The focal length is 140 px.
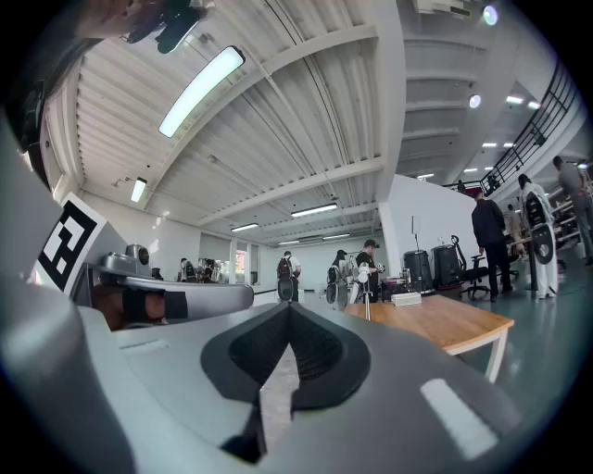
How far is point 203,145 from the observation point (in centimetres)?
175.2

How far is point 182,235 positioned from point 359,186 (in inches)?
224.43

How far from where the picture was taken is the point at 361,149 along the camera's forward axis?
2.012 metres

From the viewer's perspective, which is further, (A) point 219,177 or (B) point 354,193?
(B) point 354,193

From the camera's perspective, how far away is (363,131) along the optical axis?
5.489 feet

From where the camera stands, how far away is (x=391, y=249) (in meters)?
2.960

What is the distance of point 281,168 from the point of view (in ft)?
8.116

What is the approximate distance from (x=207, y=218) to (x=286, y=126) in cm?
396.1

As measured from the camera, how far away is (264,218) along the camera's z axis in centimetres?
486.3

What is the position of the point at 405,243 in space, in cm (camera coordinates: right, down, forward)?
(300.5, 23.1, 316.3)

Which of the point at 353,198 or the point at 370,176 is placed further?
the point at 353,198

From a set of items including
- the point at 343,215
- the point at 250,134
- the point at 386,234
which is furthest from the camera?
the point at 343,215

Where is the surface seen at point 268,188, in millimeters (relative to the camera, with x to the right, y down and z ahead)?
(-572, -1052, 3075)

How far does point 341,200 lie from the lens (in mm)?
3804

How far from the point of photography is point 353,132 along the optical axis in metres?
1.710

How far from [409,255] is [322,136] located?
333.1 cm

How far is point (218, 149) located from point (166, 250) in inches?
151.37
